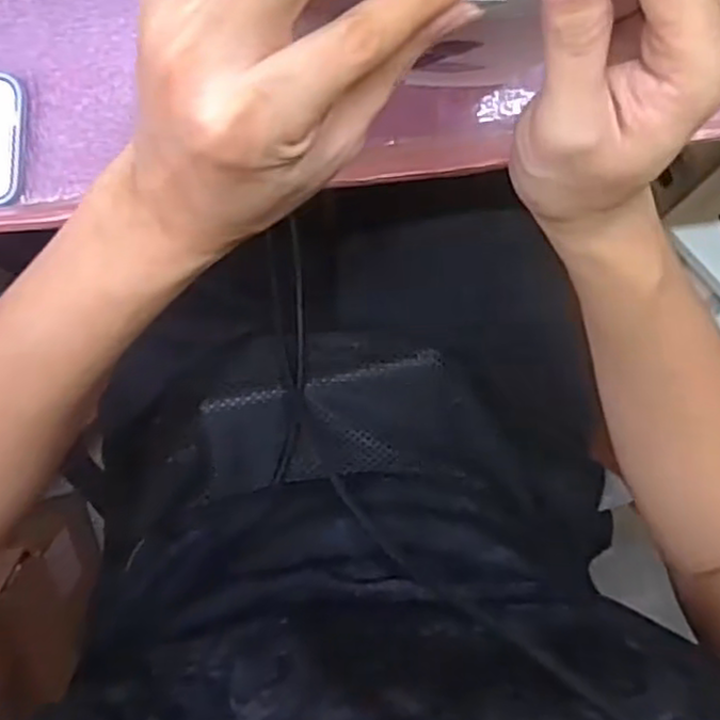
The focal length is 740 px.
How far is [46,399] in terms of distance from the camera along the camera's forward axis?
1.017ft

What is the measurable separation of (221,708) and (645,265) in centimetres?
23.3

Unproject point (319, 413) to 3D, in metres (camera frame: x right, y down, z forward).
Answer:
(-0.026, 0.027, 0.454)

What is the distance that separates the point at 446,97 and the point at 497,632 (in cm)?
28.9

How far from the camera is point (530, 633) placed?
0.33 m

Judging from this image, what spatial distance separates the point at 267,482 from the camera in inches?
17.93

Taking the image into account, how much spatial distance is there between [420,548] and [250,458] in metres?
0.12

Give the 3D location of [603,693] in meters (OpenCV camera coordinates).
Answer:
(0.082, 0.110, 0.291)

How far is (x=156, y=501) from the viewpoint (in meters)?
0.45

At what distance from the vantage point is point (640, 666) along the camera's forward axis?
12.39 inches

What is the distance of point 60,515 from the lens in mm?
986

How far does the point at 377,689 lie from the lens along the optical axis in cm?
28.0

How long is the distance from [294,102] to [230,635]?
0.726 ft

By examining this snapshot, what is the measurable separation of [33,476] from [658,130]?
0.963ft

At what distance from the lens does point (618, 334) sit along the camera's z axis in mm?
353

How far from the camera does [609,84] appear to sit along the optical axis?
0.793 feet

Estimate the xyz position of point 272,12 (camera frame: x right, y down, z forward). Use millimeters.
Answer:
(-25, -98, 191)

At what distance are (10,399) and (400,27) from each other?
0.22m
